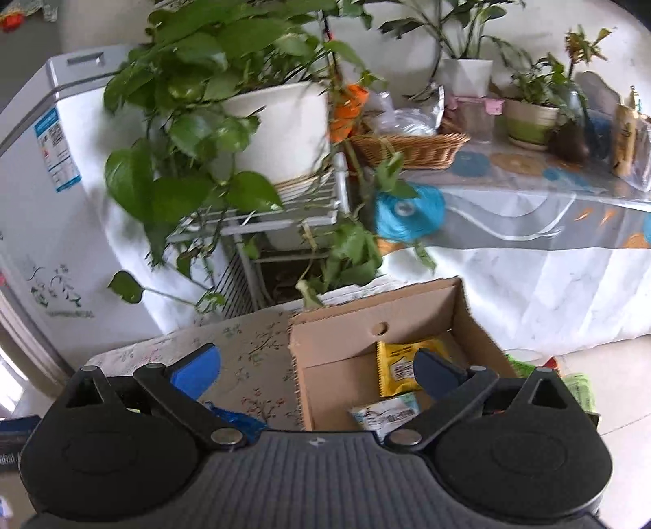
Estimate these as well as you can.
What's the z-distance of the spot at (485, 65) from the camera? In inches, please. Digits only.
16.7

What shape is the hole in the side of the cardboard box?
The hole is round.

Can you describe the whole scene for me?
A black gripper with blue tips is positioned in front of an open cardboard box that has a few packets in it. Behind the box are a wire rack with a large leafy potted plant and a covered surface with more potted plants and a wicker basket. A white appliance stands on the left, and the wall behind is pale.

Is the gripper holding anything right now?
No, its jaws are open and nothing is held between them.

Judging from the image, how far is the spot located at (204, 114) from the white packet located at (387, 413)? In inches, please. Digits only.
13.8

